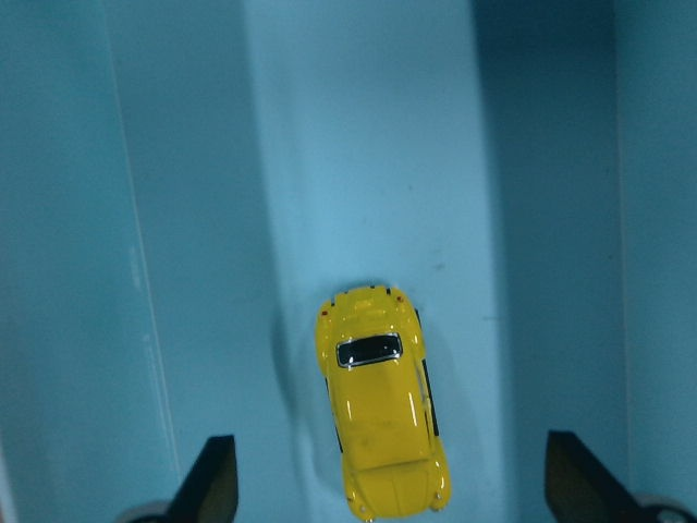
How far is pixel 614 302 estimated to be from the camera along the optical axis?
235mm

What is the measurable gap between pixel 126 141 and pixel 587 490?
21.8 cm

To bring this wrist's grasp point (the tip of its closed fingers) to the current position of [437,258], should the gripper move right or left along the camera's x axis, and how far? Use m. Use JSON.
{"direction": "right", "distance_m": 0.027}

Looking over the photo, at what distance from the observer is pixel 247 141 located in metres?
0.225

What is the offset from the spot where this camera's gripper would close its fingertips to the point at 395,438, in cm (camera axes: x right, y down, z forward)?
(0.6, 1.3, 4.4)

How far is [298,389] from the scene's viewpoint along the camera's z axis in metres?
0.240

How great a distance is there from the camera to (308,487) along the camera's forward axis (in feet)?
0.810

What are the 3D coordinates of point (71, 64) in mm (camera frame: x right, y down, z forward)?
(-108, -74, 191)

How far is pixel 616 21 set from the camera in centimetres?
21.8

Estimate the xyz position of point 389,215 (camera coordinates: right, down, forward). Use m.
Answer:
(0.016, -0.020, 0.229)

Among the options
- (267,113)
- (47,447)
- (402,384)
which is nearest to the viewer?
(47,447)

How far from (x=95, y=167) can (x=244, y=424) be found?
13.3cm

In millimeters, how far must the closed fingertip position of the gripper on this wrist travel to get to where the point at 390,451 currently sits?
49

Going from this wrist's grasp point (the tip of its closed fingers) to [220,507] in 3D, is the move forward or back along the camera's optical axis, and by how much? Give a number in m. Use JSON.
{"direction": "back", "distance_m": 0.032}

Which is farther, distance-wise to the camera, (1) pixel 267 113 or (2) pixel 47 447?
(1) pixel 267 113

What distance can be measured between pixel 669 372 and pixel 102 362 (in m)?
0.233

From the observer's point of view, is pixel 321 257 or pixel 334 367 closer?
pixel 334 367

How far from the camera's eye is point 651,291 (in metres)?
0.218

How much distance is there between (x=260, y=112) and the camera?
0.731ft

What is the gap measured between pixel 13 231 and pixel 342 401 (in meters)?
0.129

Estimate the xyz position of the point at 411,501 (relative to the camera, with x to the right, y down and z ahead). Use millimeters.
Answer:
(25, 107, 220)

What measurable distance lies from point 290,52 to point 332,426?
0.173 metres

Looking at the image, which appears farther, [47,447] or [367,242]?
[367,242]

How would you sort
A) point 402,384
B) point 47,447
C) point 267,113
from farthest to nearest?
point 267,113 > point 402,384 > point 47,447

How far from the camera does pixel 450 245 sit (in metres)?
0.231

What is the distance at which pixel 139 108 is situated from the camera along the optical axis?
0.222m

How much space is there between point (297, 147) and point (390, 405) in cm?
11.8
